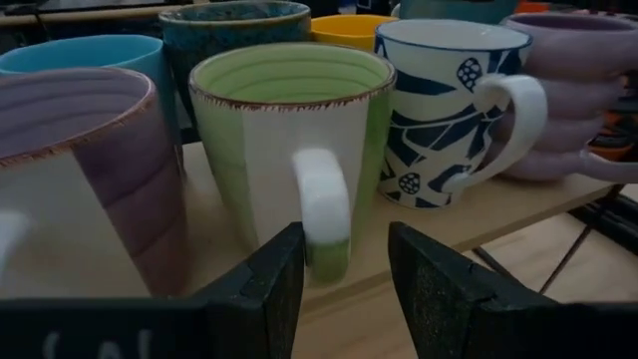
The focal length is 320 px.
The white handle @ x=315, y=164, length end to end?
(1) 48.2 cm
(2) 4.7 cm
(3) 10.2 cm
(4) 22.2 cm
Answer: 2
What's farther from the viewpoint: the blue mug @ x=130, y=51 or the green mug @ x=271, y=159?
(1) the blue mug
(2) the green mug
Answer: 1
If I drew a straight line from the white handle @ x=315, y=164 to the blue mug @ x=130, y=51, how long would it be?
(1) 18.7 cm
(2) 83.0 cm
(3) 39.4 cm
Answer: 1
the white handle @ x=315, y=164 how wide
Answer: 1.5 cm.
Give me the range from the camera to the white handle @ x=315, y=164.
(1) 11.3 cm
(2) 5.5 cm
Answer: 1
